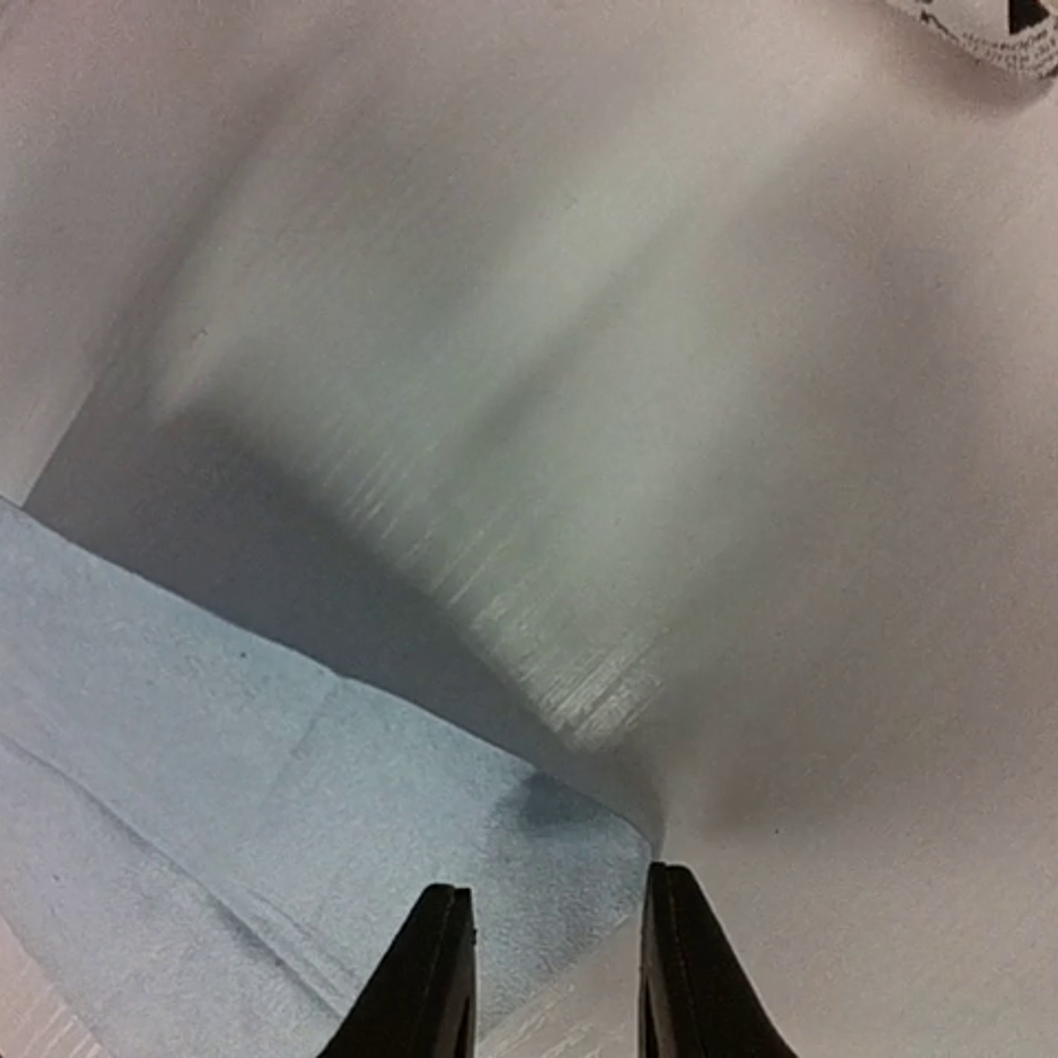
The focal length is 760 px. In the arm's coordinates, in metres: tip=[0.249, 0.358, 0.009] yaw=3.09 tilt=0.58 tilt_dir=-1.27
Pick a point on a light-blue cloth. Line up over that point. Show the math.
Light-blue cloth: pixel (201, 821)
Where the gripper would land: (558, 878)
Offset right in the image ≈ -0.065 m
Offset up in the image ≈ 0.003 m
Image right, in the arm's axes = (cos(yaw), sin(yaw)) = (cos(3.09), sin(3.09)) = (-0.999, 0.052)
Image up, in the arm's axes = (-sin(yaw), cos(yaw)) = (-0.052, -0.999)
Move = offset right · image right + offset up · image up = -0.065 · (-0.999, 0.052) + 0.003 · (-0.052, -0.999) = (0.065, -0.006) m
Goal = tip + move = (0.249, 0.358) + (0.065, -0.006) = (0.314, 0.352) m
Distance to move = √(0.065² + (-0.006)²) = 0.065 m
Lined up already (within 0.02 m)? 0.065 ≥ 0.02, so no
